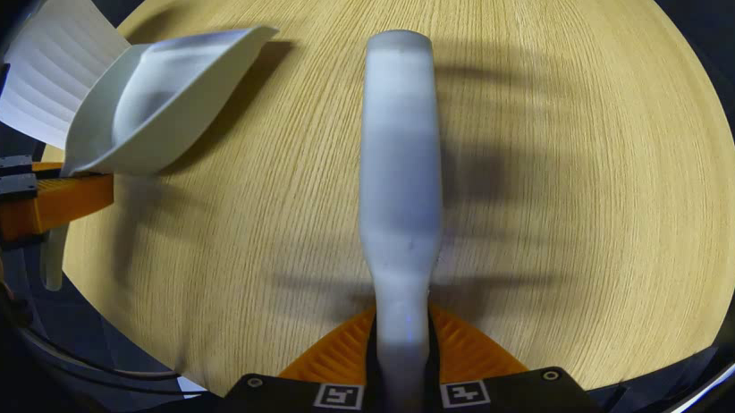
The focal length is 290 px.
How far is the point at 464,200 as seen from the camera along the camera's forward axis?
14.9 centimetres

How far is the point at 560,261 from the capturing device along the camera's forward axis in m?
0.133

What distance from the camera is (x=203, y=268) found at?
0.170 metres

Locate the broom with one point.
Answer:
(401, 160)

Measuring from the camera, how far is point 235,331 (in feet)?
0.527

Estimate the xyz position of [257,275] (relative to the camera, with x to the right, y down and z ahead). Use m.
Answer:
(-0.067, 0.049, 0.162)

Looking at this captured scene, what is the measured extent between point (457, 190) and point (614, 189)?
10.8 cm

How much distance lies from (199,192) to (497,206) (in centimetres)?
19.3

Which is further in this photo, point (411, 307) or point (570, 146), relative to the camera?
point (570, 146)

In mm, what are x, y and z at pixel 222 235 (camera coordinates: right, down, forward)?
(-95, 23, 170)

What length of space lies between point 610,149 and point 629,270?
0.303 ft

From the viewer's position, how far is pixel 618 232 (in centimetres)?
12.7

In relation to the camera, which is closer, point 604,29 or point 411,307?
point 411,307

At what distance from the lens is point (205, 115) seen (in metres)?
0.156

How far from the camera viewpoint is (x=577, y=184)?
136 millimetres

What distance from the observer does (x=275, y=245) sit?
6.42 inches

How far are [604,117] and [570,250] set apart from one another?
0.353 ft

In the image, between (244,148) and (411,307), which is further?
(244,148)
